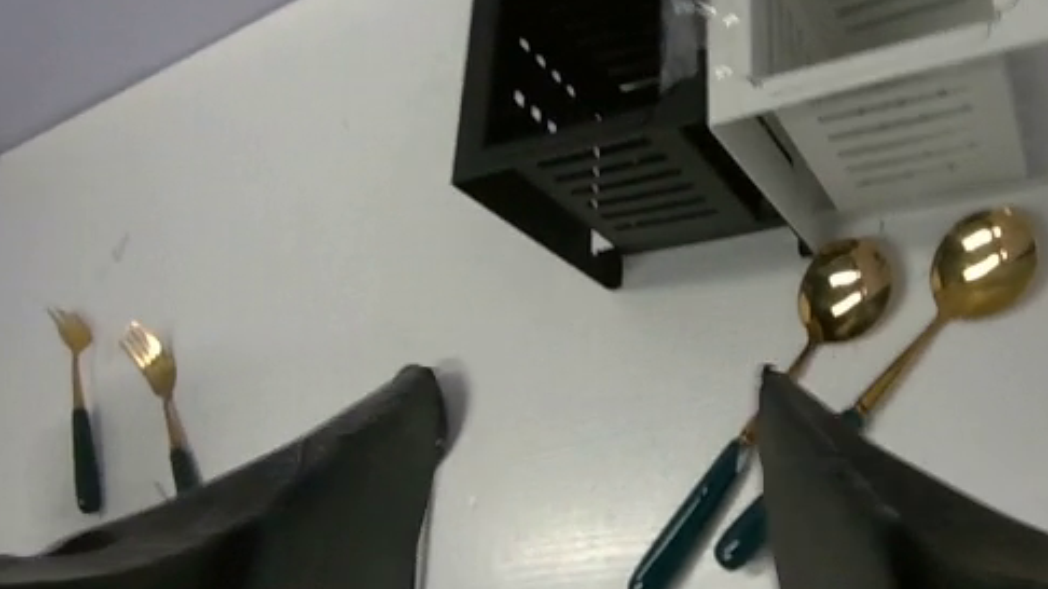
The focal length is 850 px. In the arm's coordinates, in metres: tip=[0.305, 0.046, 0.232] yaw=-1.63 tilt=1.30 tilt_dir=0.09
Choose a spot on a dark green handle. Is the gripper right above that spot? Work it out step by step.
Dark green handle: pixel (682, 536)
Spot straight below the gripper: (893, 524)
Offset right in the picture ≈ -0.085 m
Offset up in the picture ≈ -0.001 m
Picture right, in the arm's axes = (cos(yaw), sin(yaw)) = (cos(-1.63), sin(-1.63)) = (-0.059, -0.998)
Picture up, in the arm's axes = (-sin(yaw), cos(yaw)) = (0.998, -0.059)
Move = offset right · picture right + offset up · picture up = -0.085 · (-0.059, -0.998) + (-0.001) · (0.998, -0.059) = (0.004, 0.085) m
New position = tip + move = (0.305, 0.046) + (0.004, 0.085) = (0.309, 0.131) m
Length of the move = √(0.004² + 0.085²) = 0.085 m
Lined up (within 0.02 m)? 0.085 ≥ 0.02, so no
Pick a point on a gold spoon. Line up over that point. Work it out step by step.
Gold spoon: pixel (846, 288)
Spot straight below the gripper: (893, 524)
Offset right in the picture ≈ -0.003 m
Offset up in the picture ≈ 0.092 m
Picture right, in the arm's axes = (cos(yaw), sin(yaw)) = (cos(-1.63), sin(-1.63)) = (-0.059, -0.998)
Picture up, in the arm's axes = (-sin(yaw), cos(yaw)) = (0.998, -0.059)
Move = offset right · picture right + offset up · picture up = -0.003 · (-0.059, -0.998) + 0.092 · (0.998, -0.059) = (0.092, -0.002) m
New position = tip + move = (0.305, 0.046) + (0.092, -0.002) = (0.397, 0.044) m
Length of the move = √(0.092² + (-0.002)²) = 0.092 m
Already lined up (within 0.02 m)? 0.092 ≥ 0.02, so no
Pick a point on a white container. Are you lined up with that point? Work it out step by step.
White container: pixel (941, 42)
Spot straight below the gripper: (893, 524)
Offset right in the picture ≈ 0.057 m
Offset up in the picture ≈ 0.121 m
Picture right, in the arm's axes = (cos(yaw), sin(yaw)) = (cos(-1.63), sin(-1.63)) = (-0.059, -0.998)
Picture up, in the arm's axes = (-sin(yaw), cos(yaw)) = (0.998, -0.059)
Move = offset right · picture right + offset up · picture up = 0.057 · (-0.059, -0.998) + 0.121 · (0.998, -0.059) = (0.117, -0.064) m
New position = tip + move = (0.305, 0.046) + (0.117, -0.064) = (0.422, -0.018) m
Length of the move = √(0.117² + (-0.064)²) = 0.133 m
Lined up (within 0.02 m)? 0.133 ≥ 0.02, so no
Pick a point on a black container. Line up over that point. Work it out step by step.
Black container: pixel (581, 147)
Spot straight below the gripper: (893, 524)
Offset right in the picture ≈ -0.066 m
Offset up in the picture ≈ 0.121 m
Picture right, in the arm's axes = (cos(yaw), sin(yaw)) = (cos(-1.63), sin(-1.63)) = (-0.059, -0.998)
Picture up, in the arm's axes = (-sin(yaw), cos(yaw)) = (0.998, -0.059)
Move = offset right · picture right + offset up · picture up = -0.066 · (-0.059, -0.998) + 0.121 · (0.998, -0.059) = (0.125, 0.059) m
New position = tip + move = (0.305, 0.046) + (0.125, 0.059) = (0.430, 0.105) m
Length of the move = √(0.125² + 0.059²) = 0.138 m
Already lined up (within 0.02 m)? 0.138 ≥ 0.02, so no
